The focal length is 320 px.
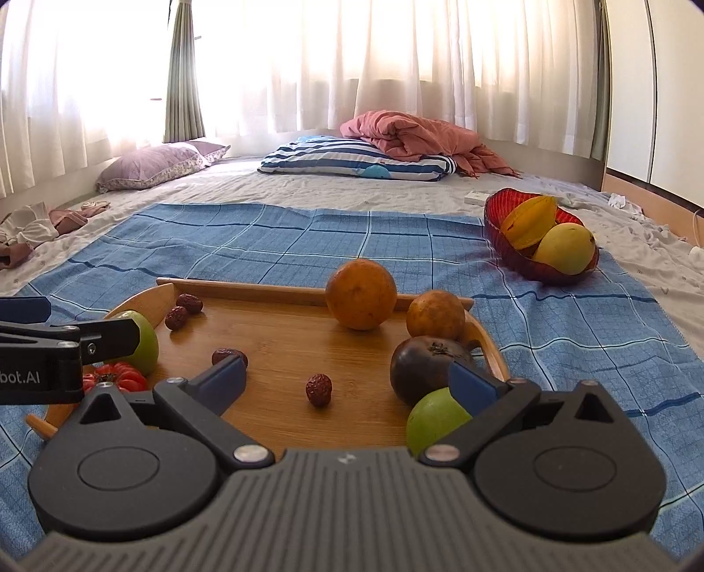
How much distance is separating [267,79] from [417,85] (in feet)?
2.50

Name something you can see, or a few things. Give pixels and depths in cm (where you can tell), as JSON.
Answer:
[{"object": "starfruit", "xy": [526, 222], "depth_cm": 45.8}, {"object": "red bowl", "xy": [497, 220]}, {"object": "wooden tray", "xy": [282, 343], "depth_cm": 29.4}]

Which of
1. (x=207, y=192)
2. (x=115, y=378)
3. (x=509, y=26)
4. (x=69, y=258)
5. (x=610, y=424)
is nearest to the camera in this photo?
(x=610, y=424)

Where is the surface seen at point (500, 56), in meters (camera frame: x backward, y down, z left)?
(-1.225, -1.110, -0.755)

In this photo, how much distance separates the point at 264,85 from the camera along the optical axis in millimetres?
1451

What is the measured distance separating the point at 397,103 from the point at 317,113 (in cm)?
40.6

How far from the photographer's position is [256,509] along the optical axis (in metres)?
0.04

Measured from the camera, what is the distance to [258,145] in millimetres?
1619

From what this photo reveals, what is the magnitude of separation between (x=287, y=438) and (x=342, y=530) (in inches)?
7.28

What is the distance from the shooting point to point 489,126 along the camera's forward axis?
138.9 centimetres

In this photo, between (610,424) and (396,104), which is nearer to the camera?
(610,424)

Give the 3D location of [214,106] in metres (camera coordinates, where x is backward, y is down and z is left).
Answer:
(-1.513, -0.953, 0.733)

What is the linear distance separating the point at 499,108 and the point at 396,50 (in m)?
0.58

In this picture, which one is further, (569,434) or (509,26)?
(509,26)

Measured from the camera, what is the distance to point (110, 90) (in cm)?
100.4

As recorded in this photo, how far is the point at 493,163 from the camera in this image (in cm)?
130.7

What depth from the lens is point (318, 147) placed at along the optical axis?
1.16 meters

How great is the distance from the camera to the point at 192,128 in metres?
1.48
